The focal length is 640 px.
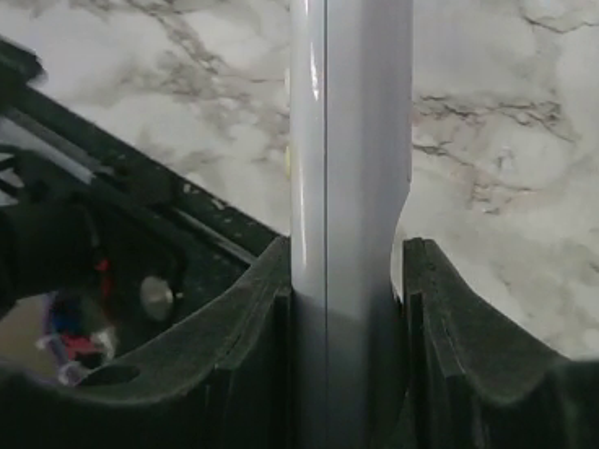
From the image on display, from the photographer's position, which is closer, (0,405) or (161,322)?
(0,405)

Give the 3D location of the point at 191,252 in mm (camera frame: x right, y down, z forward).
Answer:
(-67, 17, 417)

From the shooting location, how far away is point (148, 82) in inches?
16.42

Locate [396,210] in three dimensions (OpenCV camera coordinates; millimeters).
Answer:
(18, -3, 115)

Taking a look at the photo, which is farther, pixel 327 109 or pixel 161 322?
pixel 161 322

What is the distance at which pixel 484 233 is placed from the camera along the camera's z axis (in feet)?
0.92

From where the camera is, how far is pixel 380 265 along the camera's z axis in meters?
0.11

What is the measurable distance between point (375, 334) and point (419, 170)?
19.6cm

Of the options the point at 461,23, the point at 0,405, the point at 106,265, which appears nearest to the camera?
the point at 0,405

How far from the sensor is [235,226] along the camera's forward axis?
1.291 ft

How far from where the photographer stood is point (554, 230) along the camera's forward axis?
259mm

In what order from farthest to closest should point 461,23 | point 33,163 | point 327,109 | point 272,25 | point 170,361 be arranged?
point 33,163
point 272,25
point 461,23
point 327,109
point 170,361

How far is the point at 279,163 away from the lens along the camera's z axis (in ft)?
1.17

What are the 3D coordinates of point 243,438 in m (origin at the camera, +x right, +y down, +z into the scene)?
(-0.006, 0.024, 0.076)

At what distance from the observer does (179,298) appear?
0.43 metres

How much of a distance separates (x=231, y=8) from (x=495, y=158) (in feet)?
0.59

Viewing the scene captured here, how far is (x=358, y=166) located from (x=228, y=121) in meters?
0.28

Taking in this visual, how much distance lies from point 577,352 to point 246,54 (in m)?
0.23

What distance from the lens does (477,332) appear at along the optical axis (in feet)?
0.28

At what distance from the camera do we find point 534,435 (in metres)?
0.04

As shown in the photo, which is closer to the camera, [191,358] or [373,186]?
[191,358]
